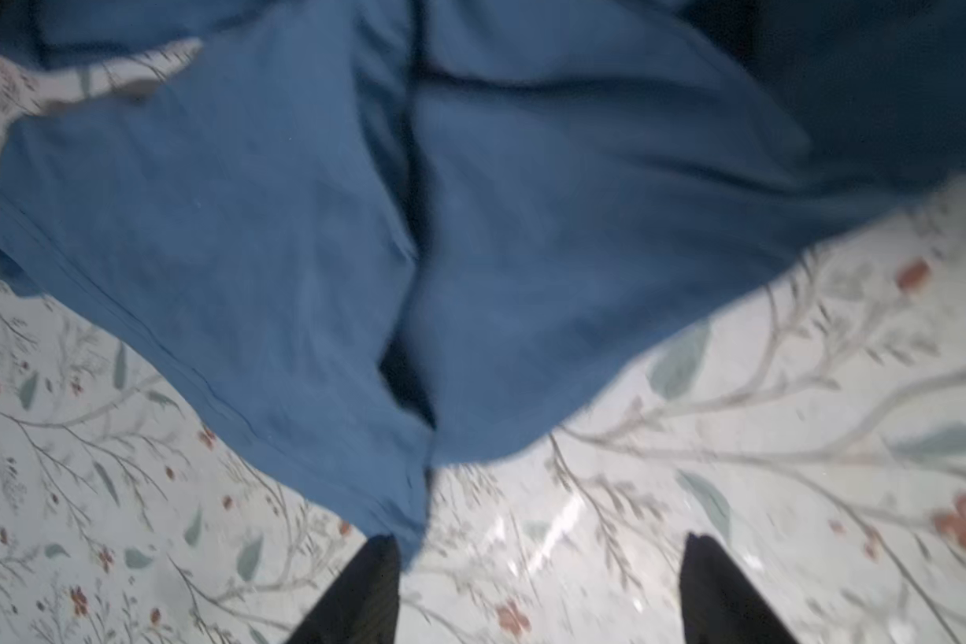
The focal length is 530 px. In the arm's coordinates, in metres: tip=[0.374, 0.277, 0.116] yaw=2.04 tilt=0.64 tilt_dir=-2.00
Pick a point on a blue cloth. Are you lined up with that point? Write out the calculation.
Blue cloth: pixel (540, 94)
Where the gripper would land if it went straight down: (660, 418)
Gap right in the picture ≈ -0.017 m
Gap up in the picture ≈ 0.093 m
Picture right, in the arm's axes = (cos(yaw), sin(yaw)) = (cos(2.04), sin(2.04)) = (-0.452, 0.892)
Picture up, in the arm's axes = (-sin(yaw), cos(yaw)) = (-0.892, -0.452)
Move = gap right × picture right + gap up × picture up = -0.017 × (-0.452, 0.892) + 0.093 × (-0.892, -0.452) = (-0.075, -0.057) m
Goal = tip + move = (0.374, 0.277) + (-0.075, -0.057) = (0.299, 0.220) m
Distance to move = √((-0.075)² + (-0.057)²) = 0.094 m
Lined up (within 0.02 m)? 0.094 ≥ 0.02, so no
